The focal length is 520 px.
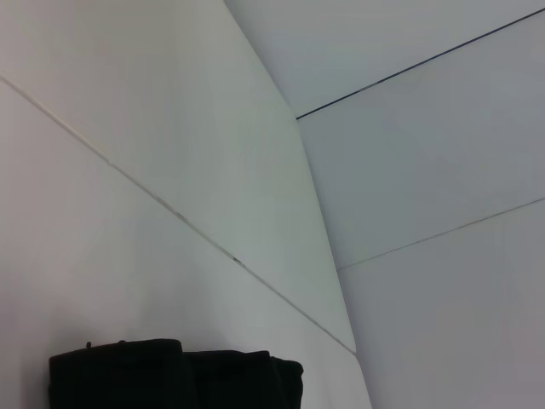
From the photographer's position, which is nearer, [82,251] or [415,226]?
[82,251]

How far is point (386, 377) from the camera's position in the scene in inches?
35.01

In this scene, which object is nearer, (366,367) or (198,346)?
(198,346)

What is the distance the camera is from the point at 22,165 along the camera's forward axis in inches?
11.73

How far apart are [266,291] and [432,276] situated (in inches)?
17.49

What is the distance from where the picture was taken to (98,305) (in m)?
0.314

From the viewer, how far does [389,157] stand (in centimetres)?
105.4

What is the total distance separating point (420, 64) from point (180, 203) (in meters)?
0.808

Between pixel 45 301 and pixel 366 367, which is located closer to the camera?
pixel 45 301

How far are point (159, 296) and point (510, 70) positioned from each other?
90.9 cm

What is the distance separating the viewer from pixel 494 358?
835 mm

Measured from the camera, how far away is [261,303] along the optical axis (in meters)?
0.563

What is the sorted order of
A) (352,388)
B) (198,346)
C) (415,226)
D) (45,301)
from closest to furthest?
1. (45,301)
2. (198,346)
3. (352,388)
4. (415,226)

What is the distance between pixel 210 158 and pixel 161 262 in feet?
0.674

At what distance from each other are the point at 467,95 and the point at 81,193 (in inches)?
35.24

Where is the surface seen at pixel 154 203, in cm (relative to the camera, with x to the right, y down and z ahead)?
(-9.1, -0.4, 42.3)

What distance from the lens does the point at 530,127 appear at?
0.963 meters

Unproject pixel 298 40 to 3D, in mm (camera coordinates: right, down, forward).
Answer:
(63, -335, 1043)

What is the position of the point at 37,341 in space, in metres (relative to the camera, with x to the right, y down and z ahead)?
(-0.114, 0.067, 0.262)

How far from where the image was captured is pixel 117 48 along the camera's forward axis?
467 mm

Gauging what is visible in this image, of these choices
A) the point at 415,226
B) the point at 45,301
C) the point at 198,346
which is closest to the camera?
the point at 45,301

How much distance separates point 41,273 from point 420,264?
77.7cm

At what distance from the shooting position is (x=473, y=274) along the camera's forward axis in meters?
0.900
